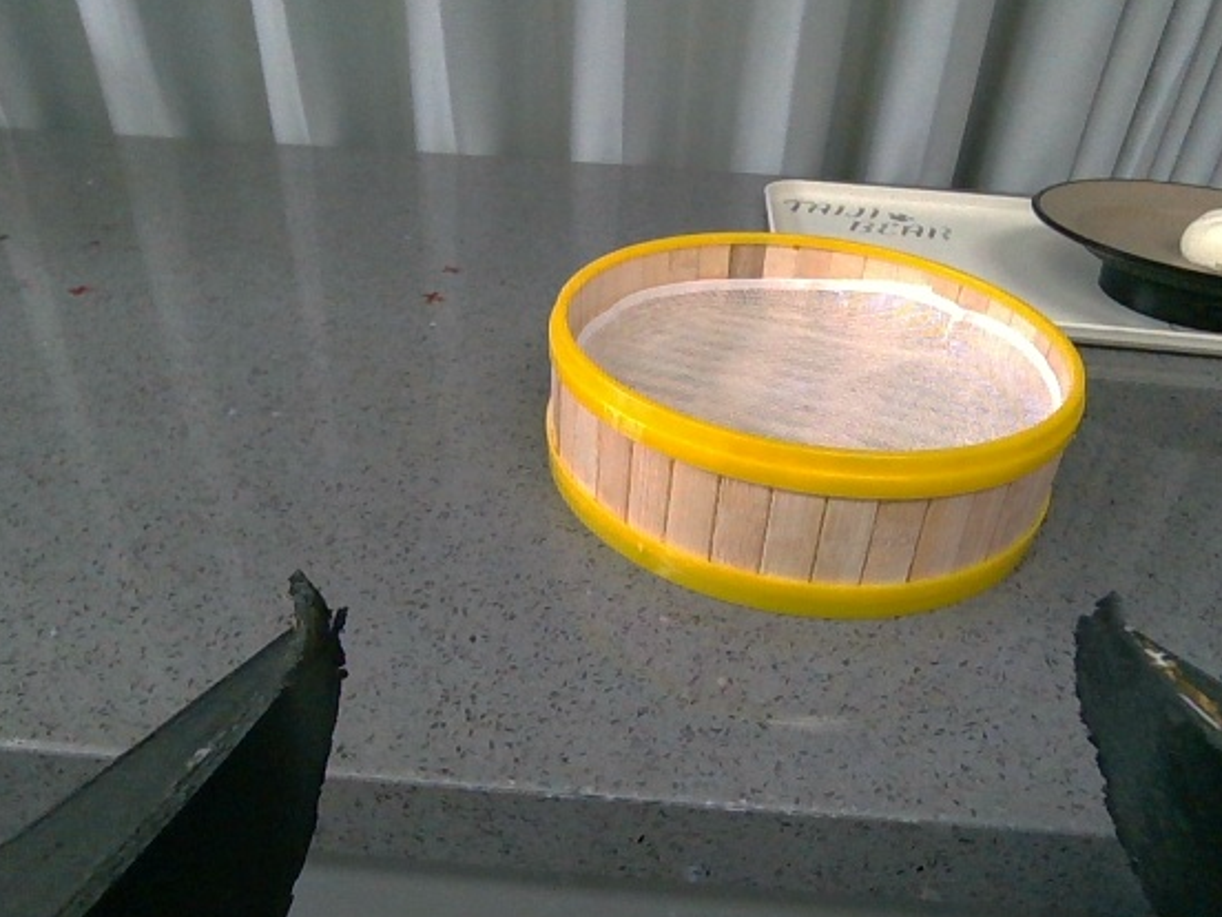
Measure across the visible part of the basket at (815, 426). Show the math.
True size ≈ 18.5 cm
Edges: (552, 397), (1058, 453)
Size in pixels = √((1058 − 552)² + (453 − 397)²) = 509 px
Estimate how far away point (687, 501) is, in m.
0.304
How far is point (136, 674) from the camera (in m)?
0.276
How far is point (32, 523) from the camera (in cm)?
33.7
